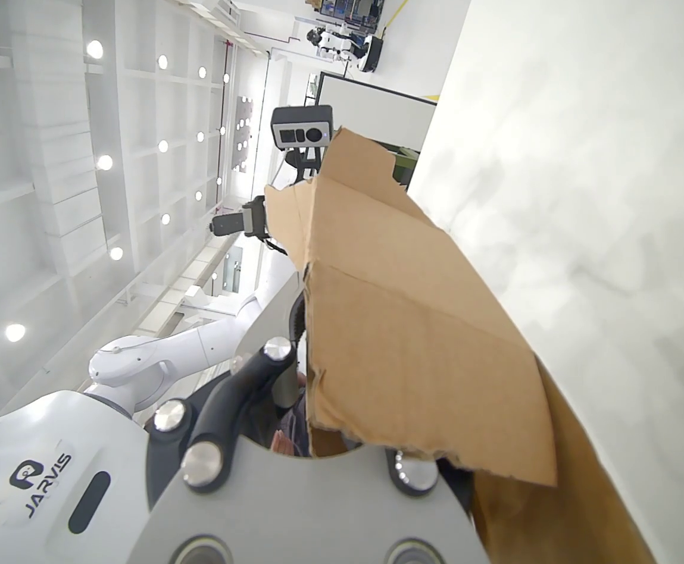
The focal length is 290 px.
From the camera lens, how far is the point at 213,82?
6153 millimetres

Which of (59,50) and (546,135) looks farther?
(59,50)

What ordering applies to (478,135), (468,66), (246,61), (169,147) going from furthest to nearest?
(246,61) > (169,147) > (468,66) > (478,135)

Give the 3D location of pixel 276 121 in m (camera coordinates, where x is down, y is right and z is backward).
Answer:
(-0.171, -0.072, -0.288)

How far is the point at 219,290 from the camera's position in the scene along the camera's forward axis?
6.225m

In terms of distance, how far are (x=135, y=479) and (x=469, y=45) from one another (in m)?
0.792

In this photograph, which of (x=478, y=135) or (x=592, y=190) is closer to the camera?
(x=592, y=190)

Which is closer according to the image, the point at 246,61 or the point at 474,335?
the point at 474,335

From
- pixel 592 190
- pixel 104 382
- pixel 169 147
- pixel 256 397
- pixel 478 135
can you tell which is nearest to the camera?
pixel 256 397

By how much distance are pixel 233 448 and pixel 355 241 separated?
72mm

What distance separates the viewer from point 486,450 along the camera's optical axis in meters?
0.074

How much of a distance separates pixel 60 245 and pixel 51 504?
17.020 feet

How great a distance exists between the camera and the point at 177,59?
4.844 meters

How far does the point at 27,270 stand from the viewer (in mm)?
3446

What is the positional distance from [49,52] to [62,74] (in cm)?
30.6

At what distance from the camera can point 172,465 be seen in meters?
0.061

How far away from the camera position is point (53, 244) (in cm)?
367.2

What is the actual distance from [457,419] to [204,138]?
7843mm

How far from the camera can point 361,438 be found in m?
0.063

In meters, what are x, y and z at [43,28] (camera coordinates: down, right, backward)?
(-3.154, -3.680, -2.703)

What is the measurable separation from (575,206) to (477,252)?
11.9 centimetres

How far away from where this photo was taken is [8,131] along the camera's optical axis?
291.8 centimetres

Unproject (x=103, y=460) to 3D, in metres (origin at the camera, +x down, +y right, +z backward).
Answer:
(0.238, -0.314, -0.339)
